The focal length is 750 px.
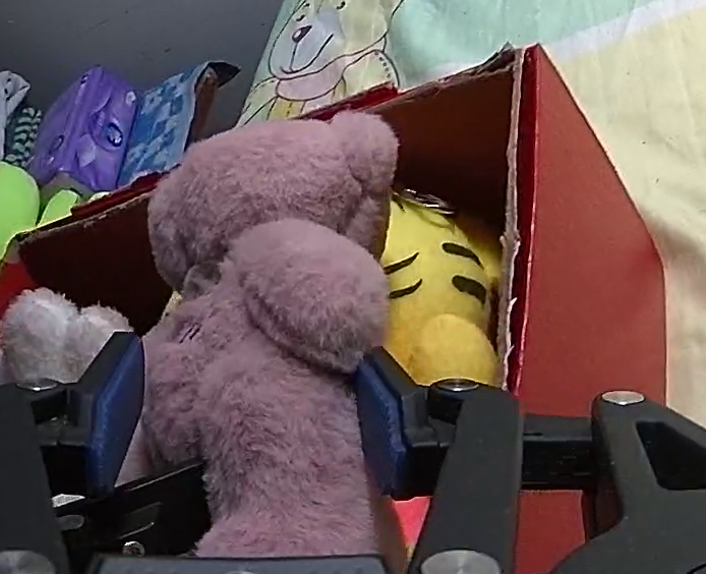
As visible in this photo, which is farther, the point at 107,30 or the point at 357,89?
the point at 107,30

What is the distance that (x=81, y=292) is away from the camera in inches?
15.28

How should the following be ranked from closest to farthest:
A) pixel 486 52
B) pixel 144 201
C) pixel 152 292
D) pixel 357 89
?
pixel 144 201 < pixel 152 292 < pixel 486 52 < pixel 357 89

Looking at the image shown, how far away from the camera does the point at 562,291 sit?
0.617ft

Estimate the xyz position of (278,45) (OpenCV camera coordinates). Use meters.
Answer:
(-0.060, -0.199, 0.605)

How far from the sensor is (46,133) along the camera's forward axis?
704mm

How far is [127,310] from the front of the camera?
15.40 inches

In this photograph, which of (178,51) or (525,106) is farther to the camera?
(178,51)

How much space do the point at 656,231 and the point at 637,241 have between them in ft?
0.146

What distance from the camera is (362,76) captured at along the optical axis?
499 mm

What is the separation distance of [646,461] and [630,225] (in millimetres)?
196

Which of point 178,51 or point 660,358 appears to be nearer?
point 660,358

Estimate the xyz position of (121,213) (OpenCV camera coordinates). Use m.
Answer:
(-0.103, -0.032, 0.327)

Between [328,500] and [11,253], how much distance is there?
0.316 meters

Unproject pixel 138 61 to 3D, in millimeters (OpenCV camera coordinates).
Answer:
(-250, -263, 839)

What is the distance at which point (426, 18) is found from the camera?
0.485 m

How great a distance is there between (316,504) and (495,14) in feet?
1.307

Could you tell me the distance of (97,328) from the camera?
0.309 metres

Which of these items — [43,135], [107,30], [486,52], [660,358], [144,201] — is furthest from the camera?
[107,30]

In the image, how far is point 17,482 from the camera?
0.233 ft

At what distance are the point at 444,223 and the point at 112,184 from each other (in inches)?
19.58

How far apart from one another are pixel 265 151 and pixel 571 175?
9.3 centimetres

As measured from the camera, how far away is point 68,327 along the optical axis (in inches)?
12.44
